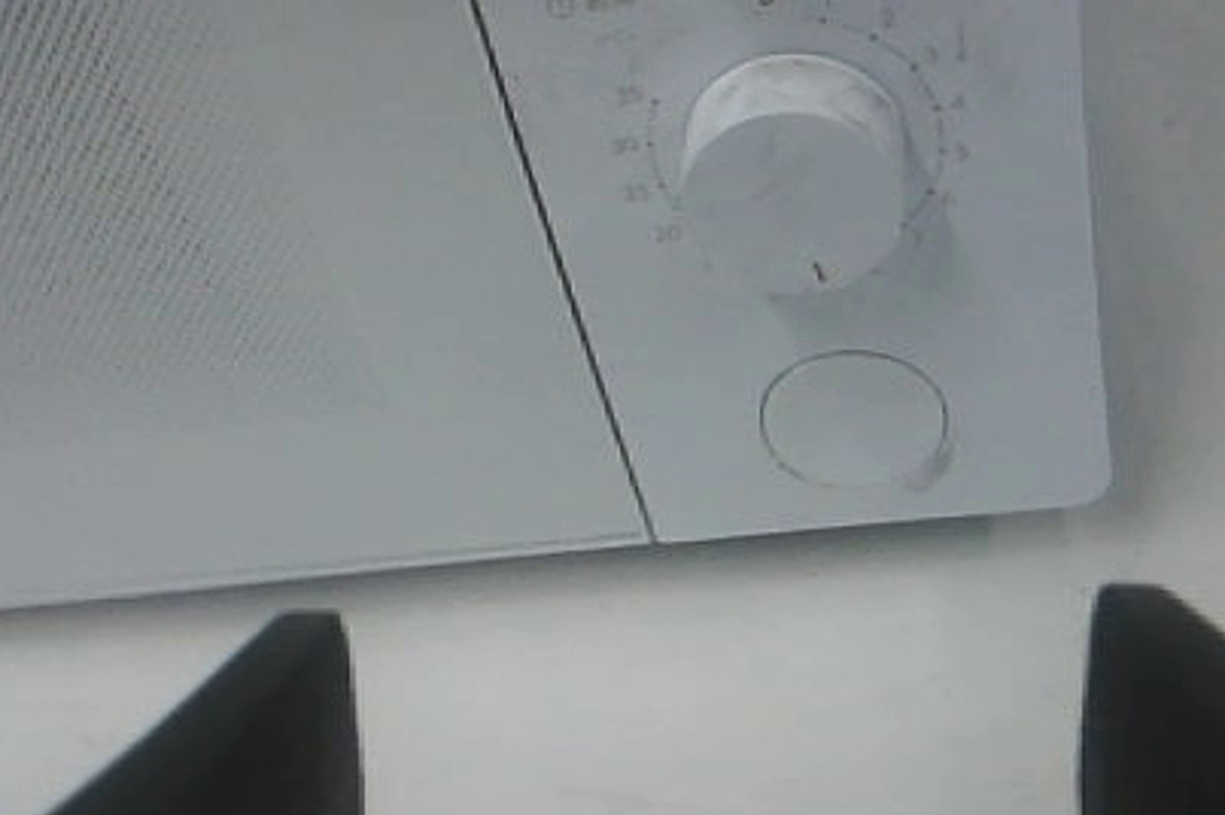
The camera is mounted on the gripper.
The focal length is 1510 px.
Quick check: width of the round button (mm)? Roughly is fine. Number only.

35

Need depth of the round button from the camera. (Unit: mm) Roughly is fine. Number only.

287

